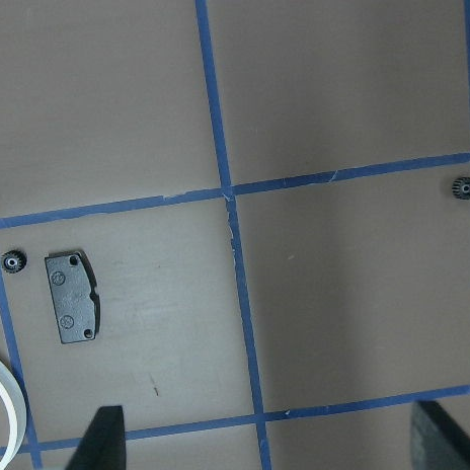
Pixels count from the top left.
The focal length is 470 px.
Prompt: To help a person at the camera spot the small black bearing gear at pixel (464,186), should I tell them it's right or left of the small black toothed gear at pixel (14,260)?
a) left
b) right
Response: b) right

Prompt: Looking at a see-through print of this image from behind, is the small black bearing gear at pixel (464,186) to the right or left of the small black toothed gear at pixel (14,260)?
a) right
b) left
Response: b) left

Prompt: If the photo is rotated 90 degrees clockwise, which ends up farther right: the small black bearing gear at pixel (464,186) or the small black toothed gear at pixel (14,260)?
a) the small black bearing gear
b) the small black toothed gear
Response: a) the small black bearing gear

